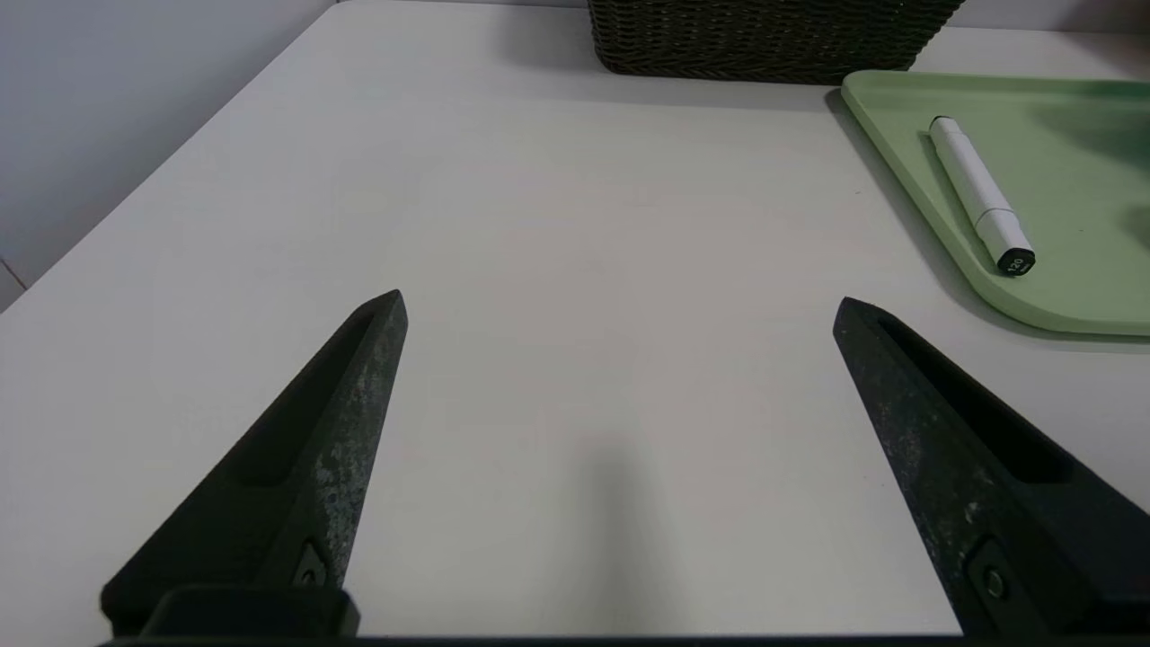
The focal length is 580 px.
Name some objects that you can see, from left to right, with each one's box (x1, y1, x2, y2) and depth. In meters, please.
black wicker basket: [589, 0, 962, 84]; 0.407 m
green tray: [843, 71, 1150, 335]; 0.359 m
white marker: [930, 116, 1035, 276]; 0.287 m

